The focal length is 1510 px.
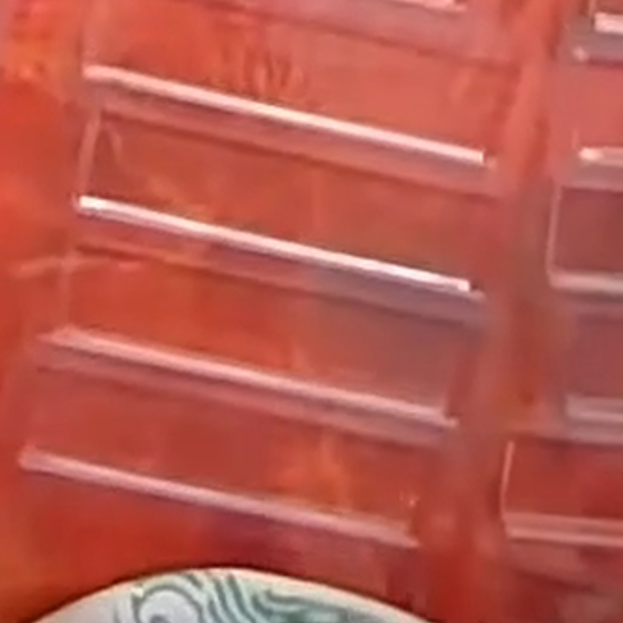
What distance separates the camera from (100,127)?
0.428m

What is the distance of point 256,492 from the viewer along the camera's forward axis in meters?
0.462

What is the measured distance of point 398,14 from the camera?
43.6 cm

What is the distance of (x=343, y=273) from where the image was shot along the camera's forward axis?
445mm

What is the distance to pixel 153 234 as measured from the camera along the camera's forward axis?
1.440 feet

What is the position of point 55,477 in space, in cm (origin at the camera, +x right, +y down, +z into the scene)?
(-7.7, 4.9, 45.3)

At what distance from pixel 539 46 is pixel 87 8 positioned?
0.131 meters

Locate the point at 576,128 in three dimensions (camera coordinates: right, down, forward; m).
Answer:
(0.077, -0.053, 0.442)

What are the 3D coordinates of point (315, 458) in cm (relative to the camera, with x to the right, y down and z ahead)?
(0.1, 4.3, 45.9)

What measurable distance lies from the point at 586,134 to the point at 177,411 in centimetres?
14.4

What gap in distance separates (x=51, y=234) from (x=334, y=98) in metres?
0.092

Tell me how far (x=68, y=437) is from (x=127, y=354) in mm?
32

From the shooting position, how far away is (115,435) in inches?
17.73

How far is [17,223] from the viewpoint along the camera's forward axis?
1.418 ft

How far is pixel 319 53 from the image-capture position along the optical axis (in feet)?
1.435

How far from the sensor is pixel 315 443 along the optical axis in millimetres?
458
